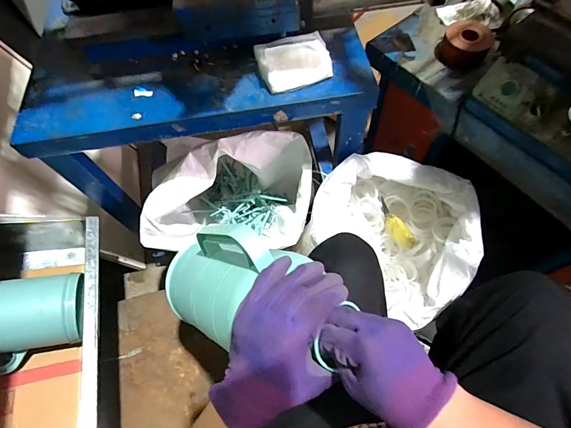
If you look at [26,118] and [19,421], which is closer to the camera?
[26,118]

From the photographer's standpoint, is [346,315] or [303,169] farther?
[303,169]

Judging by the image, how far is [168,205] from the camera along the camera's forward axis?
73.2 centimetres

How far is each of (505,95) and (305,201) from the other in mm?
453

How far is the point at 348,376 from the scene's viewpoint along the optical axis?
0.283 metres

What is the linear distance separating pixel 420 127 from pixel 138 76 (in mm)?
611

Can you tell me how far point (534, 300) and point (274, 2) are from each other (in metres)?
0.598

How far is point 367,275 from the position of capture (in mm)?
485

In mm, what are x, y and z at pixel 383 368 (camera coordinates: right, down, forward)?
(80, 127, 254)

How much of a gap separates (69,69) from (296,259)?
0.609 meters

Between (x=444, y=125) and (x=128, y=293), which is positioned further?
(x=128, y=293)

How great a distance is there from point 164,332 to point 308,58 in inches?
31.76

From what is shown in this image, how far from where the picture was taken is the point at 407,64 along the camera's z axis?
0.704 meters

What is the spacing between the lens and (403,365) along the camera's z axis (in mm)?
261

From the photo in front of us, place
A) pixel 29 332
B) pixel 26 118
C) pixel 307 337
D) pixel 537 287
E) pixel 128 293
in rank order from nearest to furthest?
1. pixel 307 337
2. pixel 537 287
3. pixel 26 118
4. pixel 29 332
5. pixel 128 293

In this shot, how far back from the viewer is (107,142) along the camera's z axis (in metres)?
0.608

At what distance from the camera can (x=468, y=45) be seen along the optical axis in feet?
2.153

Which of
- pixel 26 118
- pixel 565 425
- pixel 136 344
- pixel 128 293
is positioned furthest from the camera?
pixel 128 293

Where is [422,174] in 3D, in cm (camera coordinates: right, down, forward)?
(31.1, -8.9, 71.0)

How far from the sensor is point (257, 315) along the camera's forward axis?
30.6cm

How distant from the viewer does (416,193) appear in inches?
29.96

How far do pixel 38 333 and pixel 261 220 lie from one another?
0.536 m

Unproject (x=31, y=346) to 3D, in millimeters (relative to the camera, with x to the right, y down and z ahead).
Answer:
(-522, 274, 674)
